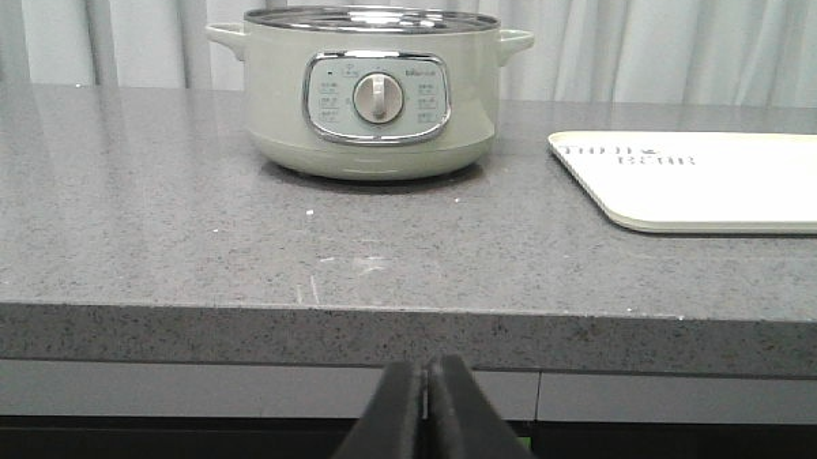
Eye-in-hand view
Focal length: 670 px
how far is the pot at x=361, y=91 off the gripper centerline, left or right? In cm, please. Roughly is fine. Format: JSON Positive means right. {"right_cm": -4}
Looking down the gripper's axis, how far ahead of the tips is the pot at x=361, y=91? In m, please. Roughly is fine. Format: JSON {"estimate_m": 0.44}
